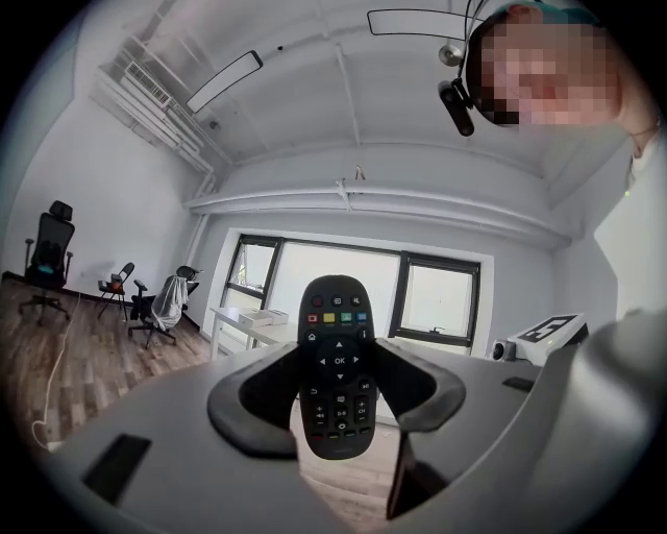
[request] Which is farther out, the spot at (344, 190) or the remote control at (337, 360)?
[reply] I'd go with the spot at (344, 190).
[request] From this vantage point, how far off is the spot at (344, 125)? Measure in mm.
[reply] The camera is 1701 millimeters from the spot at (344, 125).
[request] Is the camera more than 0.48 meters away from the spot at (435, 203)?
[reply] Yes.
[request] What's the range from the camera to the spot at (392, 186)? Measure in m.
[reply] Close to 1.091 meters.
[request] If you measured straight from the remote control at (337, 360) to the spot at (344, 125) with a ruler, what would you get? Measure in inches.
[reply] That's roughly 99.8 inches.
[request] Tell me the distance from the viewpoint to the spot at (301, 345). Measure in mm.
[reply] That's 103 millimeters.
